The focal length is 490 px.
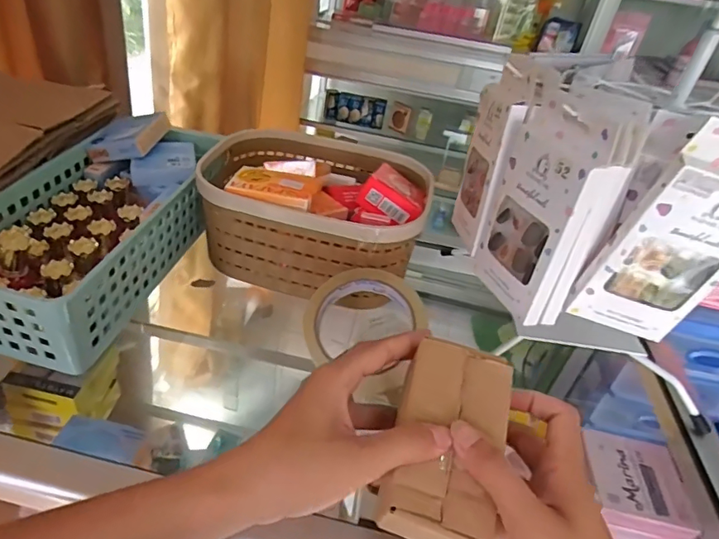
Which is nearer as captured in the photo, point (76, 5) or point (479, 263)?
point (479, 263)

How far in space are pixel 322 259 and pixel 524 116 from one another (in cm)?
19.3

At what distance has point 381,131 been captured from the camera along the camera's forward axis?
5.877ft

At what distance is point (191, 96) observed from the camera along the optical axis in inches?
40.74

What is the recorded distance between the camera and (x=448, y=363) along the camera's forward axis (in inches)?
11.39

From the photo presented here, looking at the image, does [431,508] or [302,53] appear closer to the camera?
[431,508]

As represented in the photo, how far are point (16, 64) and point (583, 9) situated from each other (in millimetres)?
1777

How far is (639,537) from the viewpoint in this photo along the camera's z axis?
0.419 m

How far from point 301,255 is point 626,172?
0.250 m

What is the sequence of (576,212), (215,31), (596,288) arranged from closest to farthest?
1. (576,212)
2. (596,288)
3. (215,31)

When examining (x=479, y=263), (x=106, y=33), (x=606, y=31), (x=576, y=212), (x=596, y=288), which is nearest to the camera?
(x=576, y=212)

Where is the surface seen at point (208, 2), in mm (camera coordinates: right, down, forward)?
(-300, -527, 951)

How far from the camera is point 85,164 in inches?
18.75

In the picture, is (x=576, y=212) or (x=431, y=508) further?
(x=576, y=212)

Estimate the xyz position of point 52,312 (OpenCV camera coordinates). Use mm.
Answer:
(-205, 29, 313)

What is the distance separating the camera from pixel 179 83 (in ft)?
3.336

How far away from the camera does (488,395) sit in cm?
28.0

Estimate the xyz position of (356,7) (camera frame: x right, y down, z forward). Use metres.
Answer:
(-0.015, -0.956, 1.800)

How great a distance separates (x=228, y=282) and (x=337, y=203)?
3.877 feet

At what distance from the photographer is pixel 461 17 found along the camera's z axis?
1664mm

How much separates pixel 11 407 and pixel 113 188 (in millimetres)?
272

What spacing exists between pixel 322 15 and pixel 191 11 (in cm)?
93.1

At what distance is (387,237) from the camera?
411mm
